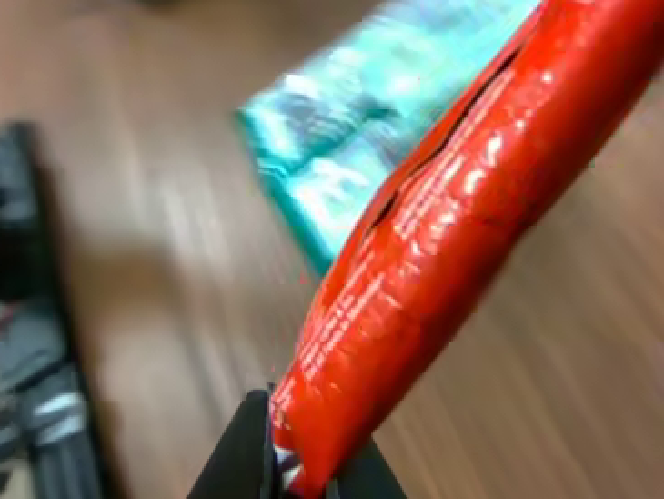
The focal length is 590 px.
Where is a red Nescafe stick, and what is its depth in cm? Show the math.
Position in the image: (528, 124)
Opposite edges: (448, 111), (557, 196)
Apparent size = sqrt((557 - 448)^2 + (196 - 111)^2) = 138 px
Physical size: about 1.6 cm
Distance from the camera = focal length * physical size / apparent size = 590 * 1.6 / 138 = 6.8 cm
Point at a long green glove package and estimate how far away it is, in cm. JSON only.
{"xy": [337, 121], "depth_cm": 38.6}
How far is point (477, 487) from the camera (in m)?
0.302
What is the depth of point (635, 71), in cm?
6.1
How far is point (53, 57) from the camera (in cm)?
57.5
